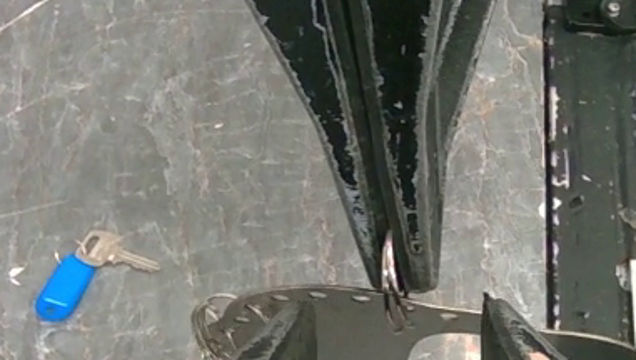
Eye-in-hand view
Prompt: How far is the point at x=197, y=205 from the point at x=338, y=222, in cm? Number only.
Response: 9.2

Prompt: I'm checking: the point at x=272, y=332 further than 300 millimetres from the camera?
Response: no

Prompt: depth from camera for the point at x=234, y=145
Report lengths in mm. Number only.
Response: 502

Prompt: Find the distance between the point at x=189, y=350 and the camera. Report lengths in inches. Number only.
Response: 17.0

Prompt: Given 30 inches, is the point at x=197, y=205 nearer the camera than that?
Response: yes

